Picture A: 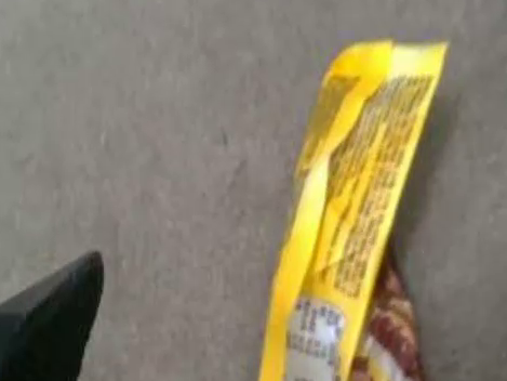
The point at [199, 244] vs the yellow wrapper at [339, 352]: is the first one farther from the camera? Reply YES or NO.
YES

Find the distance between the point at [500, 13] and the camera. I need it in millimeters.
about 261 mm

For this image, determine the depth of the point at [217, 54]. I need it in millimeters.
about 284 mm

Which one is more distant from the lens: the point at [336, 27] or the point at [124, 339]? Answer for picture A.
the point at [336, 27]

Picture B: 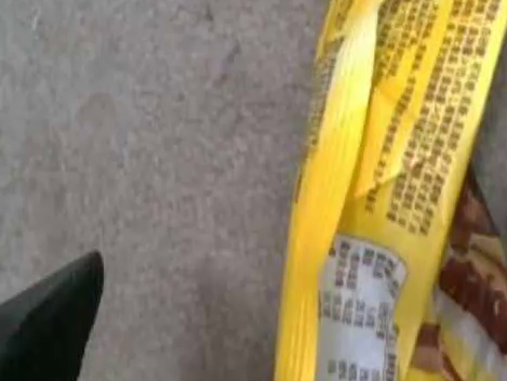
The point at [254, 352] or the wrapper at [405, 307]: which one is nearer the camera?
the wrapper at [405, 307]

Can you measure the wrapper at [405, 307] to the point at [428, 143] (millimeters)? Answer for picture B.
about 29 mm

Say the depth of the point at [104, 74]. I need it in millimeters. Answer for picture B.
about 185 mm

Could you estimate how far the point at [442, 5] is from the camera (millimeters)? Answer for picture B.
about 131 mm

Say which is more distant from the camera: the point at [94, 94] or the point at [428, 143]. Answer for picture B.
the point at [94, 94]

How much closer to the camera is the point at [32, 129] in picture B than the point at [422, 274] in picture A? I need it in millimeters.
34 mm

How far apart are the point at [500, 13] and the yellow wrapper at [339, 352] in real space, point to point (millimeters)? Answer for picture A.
about 161 mm

